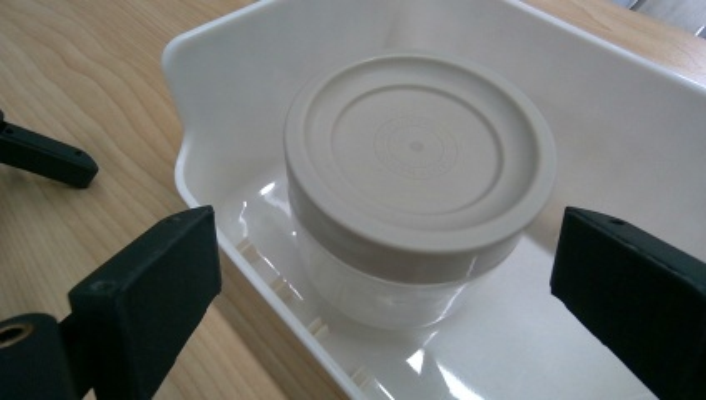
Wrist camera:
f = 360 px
Looking at the spot at [648, 124] and the spot at [212, 349], what sits nearer the lens is the spot at [648, 124].
The range from the camera to the spot at [610, 167] is 15.0 cm.
Of the spot at [92, 215] and the spot at [27, 65], the one in front from the camera's view is the spot at [92, 215].
